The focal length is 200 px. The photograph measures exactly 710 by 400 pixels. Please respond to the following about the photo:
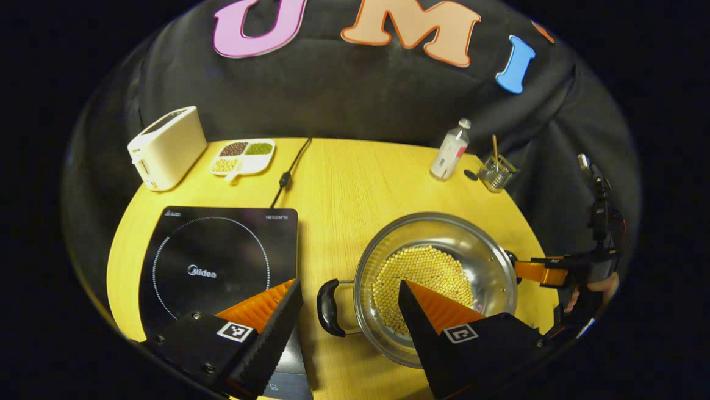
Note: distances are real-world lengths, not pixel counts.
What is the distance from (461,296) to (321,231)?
27.1cm

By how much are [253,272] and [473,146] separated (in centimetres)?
76.9

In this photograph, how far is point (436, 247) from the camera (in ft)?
1.006

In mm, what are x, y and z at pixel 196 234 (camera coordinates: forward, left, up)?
(215, 236, -57)

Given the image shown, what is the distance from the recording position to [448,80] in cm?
39.3

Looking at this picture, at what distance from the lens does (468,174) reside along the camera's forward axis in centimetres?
53.2

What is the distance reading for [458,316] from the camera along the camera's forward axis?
8.4 cm

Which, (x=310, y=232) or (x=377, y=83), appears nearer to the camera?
(x=310, y=232)

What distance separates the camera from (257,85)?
0.363 metres

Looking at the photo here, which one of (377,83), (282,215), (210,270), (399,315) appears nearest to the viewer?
(210,270)

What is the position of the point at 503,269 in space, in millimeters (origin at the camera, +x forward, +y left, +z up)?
(230, -242, -125)

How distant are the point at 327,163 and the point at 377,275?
311mm

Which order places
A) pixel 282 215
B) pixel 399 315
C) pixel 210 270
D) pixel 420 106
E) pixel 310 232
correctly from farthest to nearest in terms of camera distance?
pixel 420 106, pixel 310 232, pixel 282 215, pixel 399 315, pixel 210 270

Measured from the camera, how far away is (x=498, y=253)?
24.3 centimetres

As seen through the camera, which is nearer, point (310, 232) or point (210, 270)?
point (210, 270)

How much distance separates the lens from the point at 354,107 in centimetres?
46.4

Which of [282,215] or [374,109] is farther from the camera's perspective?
[374,109]

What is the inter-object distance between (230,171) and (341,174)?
0.257 meters

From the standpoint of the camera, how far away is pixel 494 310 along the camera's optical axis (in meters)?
0.209

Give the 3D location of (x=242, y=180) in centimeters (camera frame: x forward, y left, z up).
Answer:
(37.5, 24.6, 4.9)

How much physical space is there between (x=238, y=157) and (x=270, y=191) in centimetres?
16.0

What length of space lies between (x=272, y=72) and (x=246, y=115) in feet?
0.504

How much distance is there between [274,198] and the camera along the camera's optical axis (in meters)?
0.355
